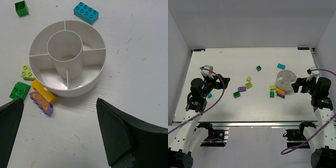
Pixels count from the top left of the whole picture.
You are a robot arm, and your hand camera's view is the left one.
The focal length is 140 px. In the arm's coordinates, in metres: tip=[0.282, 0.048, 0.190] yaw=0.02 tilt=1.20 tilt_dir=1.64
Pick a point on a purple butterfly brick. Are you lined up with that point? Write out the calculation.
Purple butterfly brick: at (41, 103)
Where the gripper would land if it went straight down: (72, 116)
Gap right in the image ≈ -0.065 m
Gap up in the image ≈ 0.026 m
Image right, in the arm's axes = (cos(yaw), sin(yaw)) = (cos(0.02), sin(0.02)) = (1.000, 0.020)
Image up, in the arm's axes = (-sin(yaw), cos(yaw)) = (-0.020, 1.000)
Move = gap right · image right + gap up · image up = -0.065 · (1.000, 0.020) + 0.026 · (-0.020, 1.000) = (-0.066, 0.025) m
New position = tip + move = (0.282, 0.048) + (-0.066, 0.025) = (0.216, 0.073) m
Length of the move = √((-0.066)² + 0.025²) = 0.071 m
Lined up (within 0.02 m)? 0.071 ≥ 0.02, so no
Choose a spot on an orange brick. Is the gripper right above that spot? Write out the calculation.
Orange brick: at (43, 91)
Where the gripper would land if it went straight down: (72, 116)
Gap right in the image ≈ -0.062 m
Gap up in the image ≈ 0.051 m
Image right, in the arm's axes = (cos(yaw), sin(yaw)) = (cos(0.02), sin(0.02)) = (1.000, 0.020)
Image up, in the arm's axes = (-sin(yaw), cos(yaw)) = (-0.020, 1.000)
Move = gap right · image right + gap up · image up = -0.062 · (1.000, 0.020) + 0.051 · (-0.020, 1.000) = (-0.063, 0.050) m
New position = tip + move = (0.282, 0.048) + (-0.063, 0.050) = (0.219, 0.098) m
Length of the move = √((-0.063)² + 0.050²) = 0.080 m
Lined up (within 0.02 m)? 0.080 ≥ 0.02, so no
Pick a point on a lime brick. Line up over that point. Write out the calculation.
Lime brick: at (28, 72)
Where the gripper would land if it went straight down: (72, 116)
Gap right in the image ≈ -0.107 m
Gap up in the image ≈ 0.103 m
Image right, in the arm's axes = (cos(yaw), sin(yaw)) = (cos(0.02), sin(0.02)) = (1.000, 0.020)
Image up, in the arm's axes = (-sin(yaw), cos(yaw)) = (-0.020, 1.000)
Move = gap right · image right + gap up · image up = -0.107 · (1.000, 0.020) + 0.103 · (-0.020, 1.000) = (-0.109, 0.101) m
New position = tip + move = (0.282, 0.048) + (-0.109, 0.101) = (0.173, 0.149) m
Length of the move = √((-0.109)² + 0.101²) = 0.149 m
Lined up before the move (within 0.02 m)? 0.149 ≥ 0.02, so no
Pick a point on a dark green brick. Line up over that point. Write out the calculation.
Dark green brick: at (19, 91)
Where the gripper would land if it went straight down: (72, 116)
Gap right in the image ≈ -0.125 m
Gap up in the image ≈ 0.058 m
Image right, in the arm's axes = (cos(yaw), sin(yaw)) = (cos(0.02), sin(0.02)) = (1.000, 0.020)
Image up, in the arm's axes = (-sin(yaw), cos(yaw)) = (-0.020, 1.000)
Move = gap right · image right + gap up · image up = -0.125 · (1.000, 0.020) + 0.058 · (-0.020, 1.000) = (-0.126, 0.056) m
New position = tip + move = (0.282, 0.048) + (-0.126, 0.056) = (0.156, 0.104) m
Length of the move = √((-0.126)² + 0.056²) = 0.138 m
Lined up before the move (within 0.02 m)? 0.138 ≥ 0.02, so no
